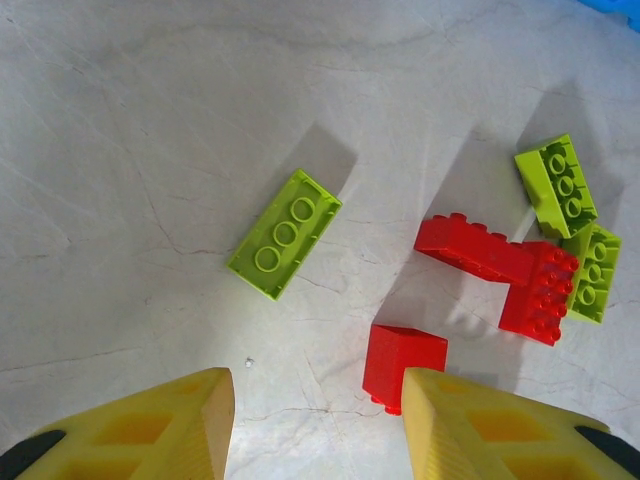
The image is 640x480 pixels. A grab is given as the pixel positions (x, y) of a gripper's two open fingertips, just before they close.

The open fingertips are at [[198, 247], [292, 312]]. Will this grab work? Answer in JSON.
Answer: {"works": true}

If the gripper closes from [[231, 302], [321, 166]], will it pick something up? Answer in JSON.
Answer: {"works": true}

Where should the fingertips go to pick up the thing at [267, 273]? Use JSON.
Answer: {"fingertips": [[242, 202], [319, 264]]}

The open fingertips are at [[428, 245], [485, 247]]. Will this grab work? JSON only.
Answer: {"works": false, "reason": "too_narrow"}

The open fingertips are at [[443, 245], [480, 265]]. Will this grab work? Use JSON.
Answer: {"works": false, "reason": "too_narrow"}

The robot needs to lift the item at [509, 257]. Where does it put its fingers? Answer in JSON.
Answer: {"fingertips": [[454, 284], [474, 215]]}

